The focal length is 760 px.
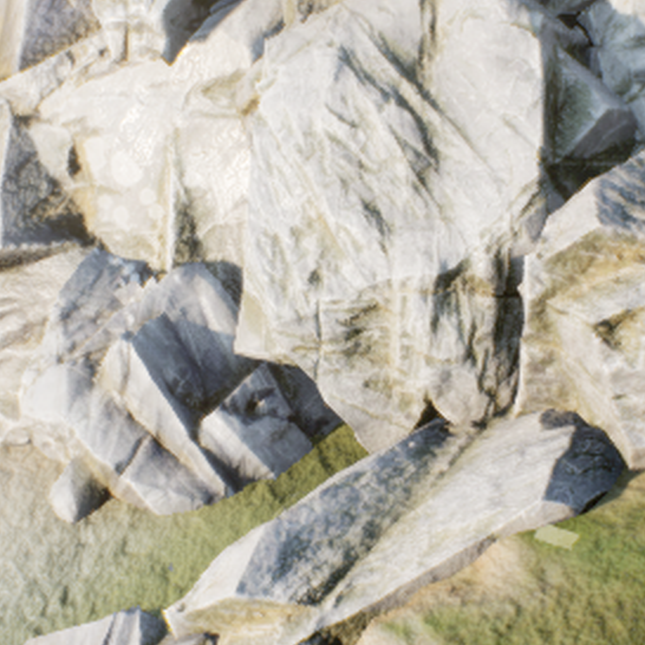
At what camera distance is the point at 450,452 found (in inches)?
355

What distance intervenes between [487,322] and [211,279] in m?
4.75

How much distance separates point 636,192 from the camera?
7.62m

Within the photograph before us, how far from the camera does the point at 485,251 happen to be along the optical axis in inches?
341

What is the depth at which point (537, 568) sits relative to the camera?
6945mm

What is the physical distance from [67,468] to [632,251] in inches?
336

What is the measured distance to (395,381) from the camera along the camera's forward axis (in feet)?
31.6

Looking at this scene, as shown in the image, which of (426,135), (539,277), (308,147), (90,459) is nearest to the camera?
(539,277)

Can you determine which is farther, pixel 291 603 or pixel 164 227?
pixel 164 227

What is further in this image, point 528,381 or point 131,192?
point 131,192

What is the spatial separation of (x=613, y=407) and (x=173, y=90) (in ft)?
31.4

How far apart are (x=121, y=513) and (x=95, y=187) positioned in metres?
6.01

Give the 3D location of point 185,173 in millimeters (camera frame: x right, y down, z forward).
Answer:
(-2360, -2535, 12946)

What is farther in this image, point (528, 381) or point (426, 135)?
point (426, 135)

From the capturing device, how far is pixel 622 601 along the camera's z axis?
6177 millimetres

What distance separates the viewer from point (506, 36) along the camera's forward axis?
9.63 meters

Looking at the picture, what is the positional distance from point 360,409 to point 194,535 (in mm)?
2798

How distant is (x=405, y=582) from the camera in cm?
747

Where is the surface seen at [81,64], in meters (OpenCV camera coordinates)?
(-4.64, -4.93, 14.51)

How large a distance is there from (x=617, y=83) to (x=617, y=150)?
1.00m

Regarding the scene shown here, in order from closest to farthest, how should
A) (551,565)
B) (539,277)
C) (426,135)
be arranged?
(551,565), (539,277), (426,135)

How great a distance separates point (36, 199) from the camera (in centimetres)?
1405

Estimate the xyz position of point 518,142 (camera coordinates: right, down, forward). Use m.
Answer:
(2.28, -2.08, 8.91)
